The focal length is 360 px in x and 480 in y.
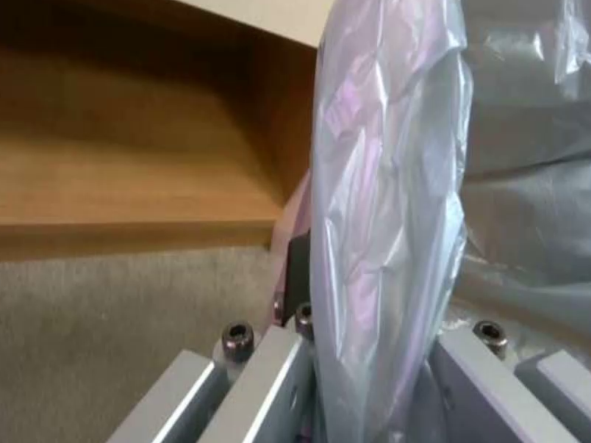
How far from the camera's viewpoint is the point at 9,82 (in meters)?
0.421

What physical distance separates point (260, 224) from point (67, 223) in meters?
0.233

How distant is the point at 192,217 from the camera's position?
458 mm

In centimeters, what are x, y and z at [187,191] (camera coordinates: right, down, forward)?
(-14.0, -2.9, 47.1)

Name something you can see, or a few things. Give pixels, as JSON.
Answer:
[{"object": "film", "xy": [387, 198]}]

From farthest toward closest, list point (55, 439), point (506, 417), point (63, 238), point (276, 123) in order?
point (276, 123) → point (63, 238) → point (55, 439) → point (506, 417)

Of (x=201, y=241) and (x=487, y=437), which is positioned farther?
(x=201, y=241)

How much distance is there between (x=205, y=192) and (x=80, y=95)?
0.584 ft

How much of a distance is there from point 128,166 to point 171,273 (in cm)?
11.6

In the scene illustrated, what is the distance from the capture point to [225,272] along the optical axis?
52.0 cm

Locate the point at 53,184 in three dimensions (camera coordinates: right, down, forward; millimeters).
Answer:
(-258, -30, 390)

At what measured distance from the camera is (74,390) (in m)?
0.372

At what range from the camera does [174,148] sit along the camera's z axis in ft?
1.627

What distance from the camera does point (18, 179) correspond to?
37.3 centimetres

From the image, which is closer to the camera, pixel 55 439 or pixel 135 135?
pixel 55 439

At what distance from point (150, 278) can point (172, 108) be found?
18.9 centimetres

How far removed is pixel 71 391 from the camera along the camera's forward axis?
0.370 meters

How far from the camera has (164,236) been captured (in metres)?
0.466
